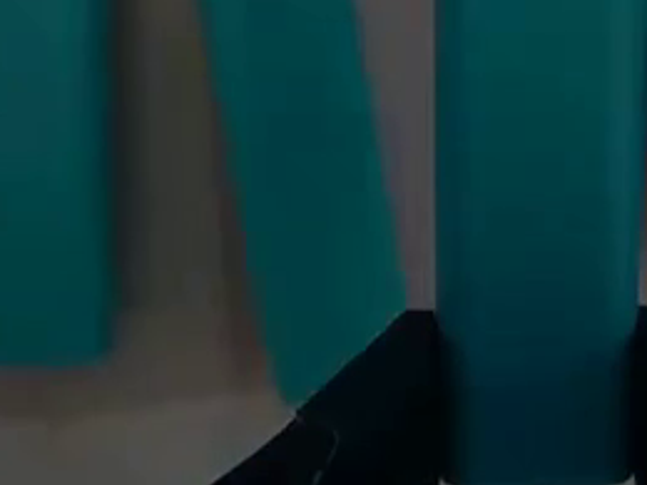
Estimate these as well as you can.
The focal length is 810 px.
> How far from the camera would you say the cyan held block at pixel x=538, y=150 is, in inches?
3.2 in
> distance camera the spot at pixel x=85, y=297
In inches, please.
5.2 in
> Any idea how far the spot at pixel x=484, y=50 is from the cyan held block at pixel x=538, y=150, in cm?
1.2 cm
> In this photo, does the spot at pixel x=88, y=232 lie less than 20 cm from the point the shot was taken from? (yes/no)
yes
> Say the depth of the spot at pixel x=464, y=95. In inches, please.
3.2 in
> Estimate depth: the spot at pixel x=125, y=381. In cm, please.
15.2 cm
